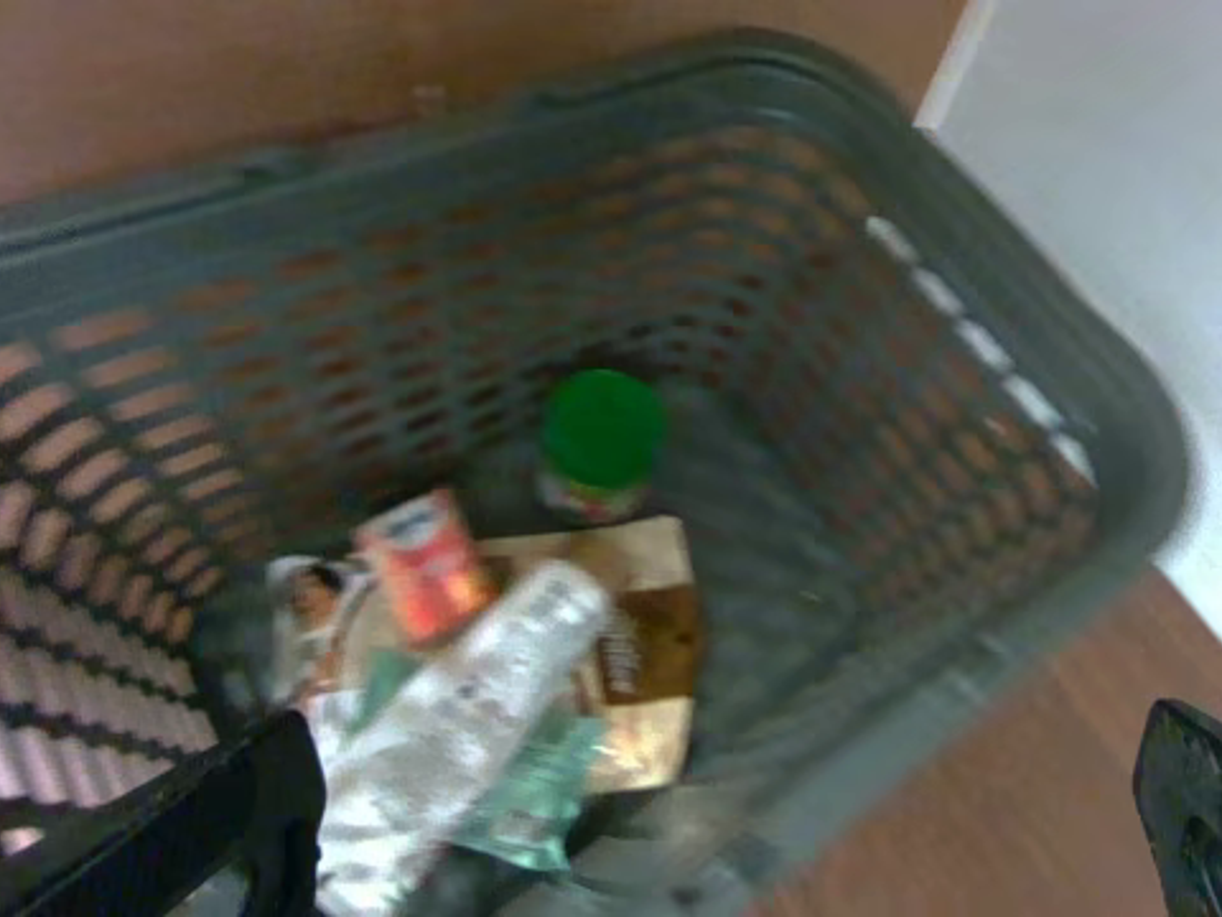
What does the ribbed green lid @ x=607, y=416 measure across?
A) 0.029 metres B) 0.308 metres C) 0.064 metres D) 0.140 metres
C) 0.064 metres

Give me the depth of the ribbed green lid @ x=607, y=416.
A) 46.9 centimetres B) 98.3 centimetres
A) 46.9 centimetres

